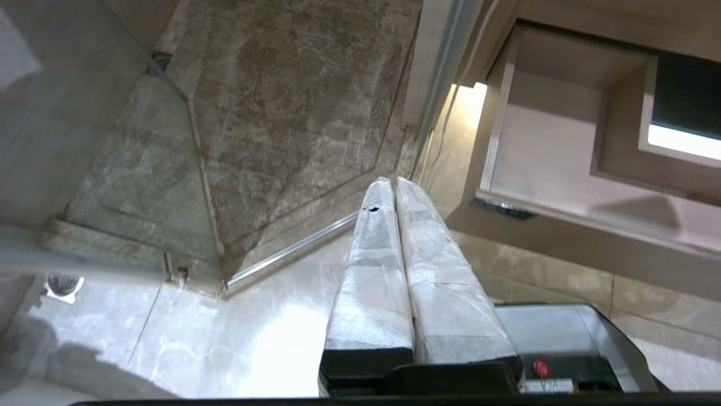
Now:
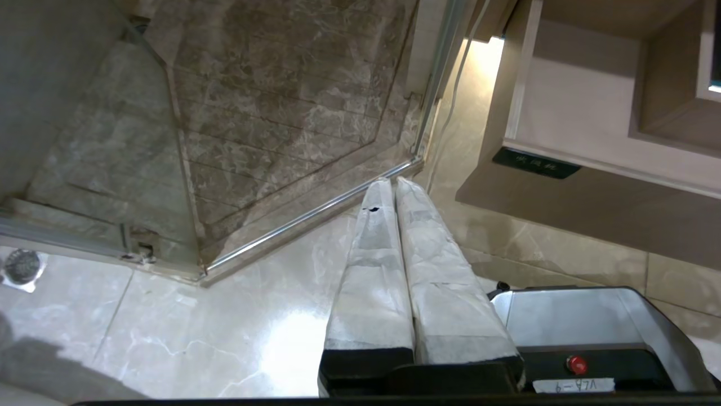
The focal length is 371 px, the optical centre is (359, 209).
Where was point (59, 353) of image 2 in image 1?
[98, 356]
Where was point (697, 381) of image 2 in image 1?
[642, 383]
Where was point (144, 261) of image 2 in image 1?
[180, 282]
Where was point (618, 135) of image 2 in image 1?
[581, 173]
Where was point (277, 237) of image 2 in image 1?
[289, 255]
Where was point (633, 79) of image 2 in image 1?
[595, 125]
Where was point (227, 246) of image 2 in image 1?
[244, 263]
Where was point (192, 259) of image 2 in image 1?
[214, 275]
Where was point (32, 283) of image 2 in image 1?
[73, 295]
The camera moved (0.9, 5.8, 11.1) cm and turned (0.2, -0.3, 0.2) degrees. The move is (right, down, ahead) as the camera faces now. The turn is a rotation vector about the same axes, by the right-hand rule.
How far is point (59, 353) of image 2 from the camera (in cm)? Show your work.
Same point in image 1: (98, 356)
Lens distortion: small
Corrected for the turn = (98, 356) rotated by (-0.2, 0.3, -0.2) degrees = (101, 358)
Disparity in x = 101 - 59 = 42 px
Pixels from centre = 101 - 359 = -258 px
Depth = (focal length * move right - pixels from centre * move ahead) / disparity = (371 * 0.9 - (-258) * 11.1) / 42 = (333.9 - (-2863.8)) / 42 = 3197.7 / 42 = 76.1 cm
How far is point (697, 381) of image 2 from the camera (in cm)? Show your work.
Same point in image 1: (642, 383)
Lens distortion: small
Corrected for the turn = (642, 383) rotated by (-0.2, 0.3, -0.2) degrees = (646, 384)
Disparity in x = 646 - 697 = -51 px
Pixels from centre = 646 - 359 = 287 px
Depth = (focal length * move right - pixels from centre * move ahead) / disparity = (371 * 0.9 - 287 * 11.1) / (-51) = (333.9 - 3185.7) / (-51) = -2851.8 / (-51) = 55.9 cm
